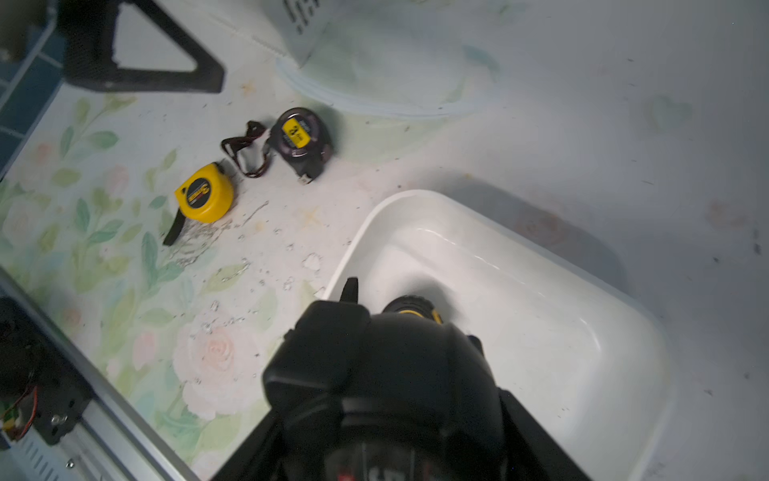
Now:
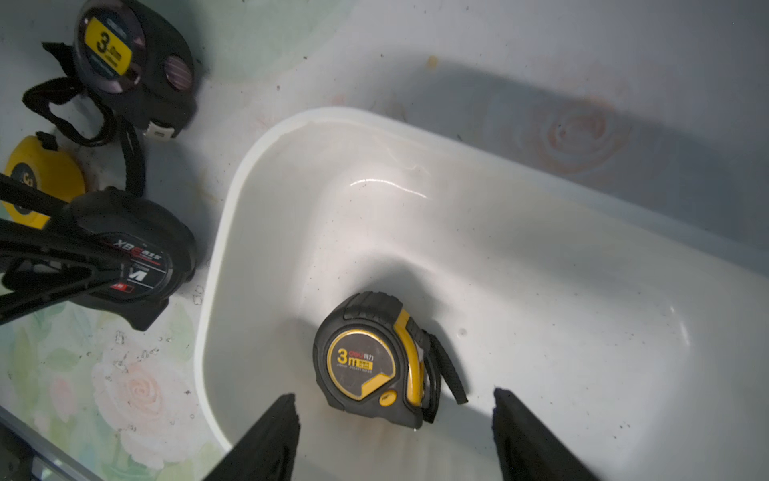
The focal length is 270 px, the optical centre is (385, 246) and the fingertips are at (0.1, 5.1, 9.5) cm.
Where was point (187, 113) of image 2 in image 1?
[318, 172]
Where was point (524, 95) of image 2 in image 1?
[515, 203]
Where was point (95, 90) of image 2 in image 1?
[279, 151]
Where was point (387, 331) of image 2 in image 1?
[429, 315]
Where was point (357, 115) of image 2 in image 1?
[439, 196]
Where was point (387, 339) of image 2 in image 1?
[428, 320]
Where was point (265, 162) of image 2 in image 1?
[387, 208]
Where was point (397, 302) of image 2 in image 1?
[431, 303]
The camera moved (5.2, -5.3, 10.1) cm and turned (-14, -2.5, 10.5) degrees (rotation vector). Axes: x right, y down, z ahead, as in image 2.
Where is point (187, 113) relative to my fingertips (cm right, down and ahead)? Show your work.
In image 1: (318, 172)
Lens distortion: small
Without the rotation = (318, 172) rotated by (14, 2.5, -10.5) degrees = (305, 110)
Shift in x = 305 - 187 = 118 px
Pixels from centre = 305 - 385 = -80 px
Depth = (focal length · move right - pixels from centre · move ahead) / shift = (270 · 5.2 - (-80) · 10.1) / 118 = (1404 - (-808)) / 118 = 2212 / 118 = 18.7 cm
Right of the camera ≈ -13.8 cm
Down from the camera ≈ -8.6 cm
From the fingertips = (right, down, depth) - fingertips = (-13.8, -8.6, 18.7) - (0.1, 5.1, 9.5) = (-13.9, -13.7, 9.2) cm
Between the fingers? no
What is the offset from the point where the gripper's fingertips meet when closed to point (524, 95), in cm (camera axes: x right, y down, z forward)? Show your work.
In image 1: (515, 203)
Lens distortion: small
Without the rotation = (515, 203) rotated by (14, 2.5, -10.5) degrees = (524, 102)
Shift in y = 102 - 95 = 7 px, too small to triangulate
Depth ≈ 14.6 cm
Right of the camera ≈ 7.5 cm
Down from the camera ≈ -7.7 cm
From the fingertips = (right, down, depth) - fingertips = (7.5, -7.7, 14.6) - (0.1, 5.1, 9.5) = (7.4, -12.8, 5.1) cm
Between the fingers? no
